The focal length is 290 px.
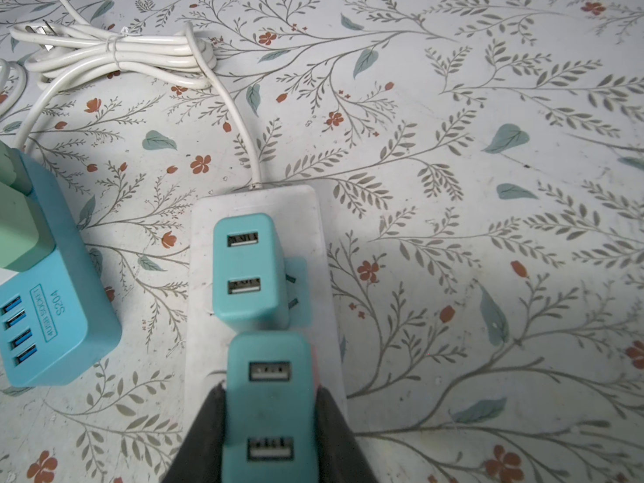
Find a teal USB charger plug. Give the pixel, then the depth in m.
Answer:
(269, 412), 0.083 m

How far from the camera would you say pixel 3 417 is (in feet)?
0.490

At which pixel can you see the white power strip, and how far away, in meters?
(200, 235), 0.162 meters

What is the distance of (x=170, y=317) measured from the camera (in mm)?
175

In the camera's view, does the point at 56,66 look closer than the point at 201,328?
No

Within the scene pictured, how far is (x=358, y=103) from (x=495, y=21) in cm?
13.4

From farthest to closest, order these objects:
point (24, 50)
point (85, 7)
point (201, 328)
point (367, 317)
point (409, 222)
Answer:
point (85, 7), point (24, 50), point (409, 222), point (367, 317), point (201, 328)

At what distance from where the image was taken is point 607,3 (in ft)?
0.890

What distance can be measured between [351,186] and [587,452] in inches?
6.75

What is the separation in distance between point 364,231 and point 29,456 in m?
0.236

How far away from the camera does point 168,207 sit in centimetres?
20.0

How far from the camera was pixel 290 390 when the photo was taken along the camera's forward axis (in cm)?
8.6

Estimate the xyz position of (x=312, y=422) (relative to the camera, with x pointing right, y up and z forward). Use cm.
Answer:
(-0.4, -4.8, 8.5)

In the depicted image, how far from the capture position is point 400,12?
10.63 inches

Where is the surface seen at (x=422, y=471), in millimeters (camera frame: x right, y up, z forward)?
(47, -106, 157)

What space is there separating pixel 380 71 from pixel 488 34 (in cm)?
9.1

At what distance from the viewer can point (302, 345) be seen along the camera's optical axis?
9.2 cm

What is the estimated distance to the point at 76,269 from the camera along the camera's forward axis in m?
0.160
